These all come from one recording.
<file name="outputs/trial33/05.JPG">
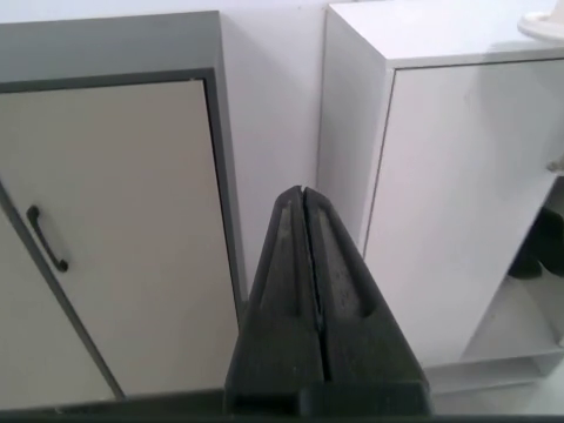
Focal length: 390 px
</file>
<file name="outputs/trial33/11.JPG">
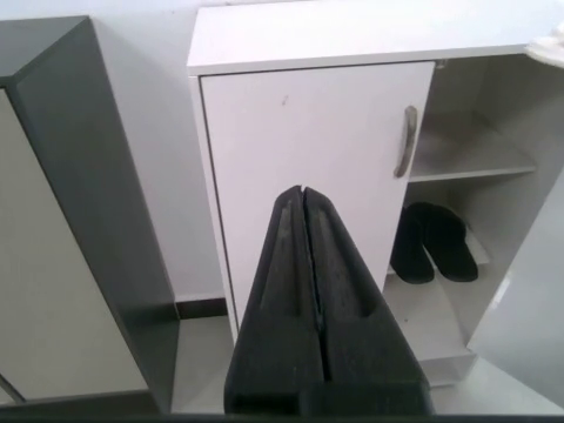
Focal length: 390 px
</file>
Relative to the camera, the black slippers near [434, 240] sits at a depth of 68.5cm.
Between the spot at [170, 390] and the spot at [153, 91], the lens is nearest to the spot at [153, 91].
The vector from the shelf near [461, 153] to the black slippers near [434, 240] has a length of 17.6cm.
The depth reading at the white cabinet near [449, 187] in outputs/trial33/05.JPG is 45.7cm.
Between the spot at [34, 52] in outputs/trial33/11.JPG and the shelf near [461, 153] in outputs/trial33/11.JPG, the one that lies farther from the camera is the shelf near [461, 153] in outputs/trial33/11.JPG.
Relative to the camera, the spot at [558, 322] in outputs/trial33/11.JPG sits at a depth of 59.0cm.
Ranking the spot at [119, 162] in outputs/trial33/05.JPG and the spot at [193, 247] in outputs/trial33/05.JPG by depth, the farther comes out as the spot at [193, 247] in outputs/trial33/05.JPG.
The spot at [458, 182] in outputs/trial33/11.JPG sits 75.2cm from the camera.
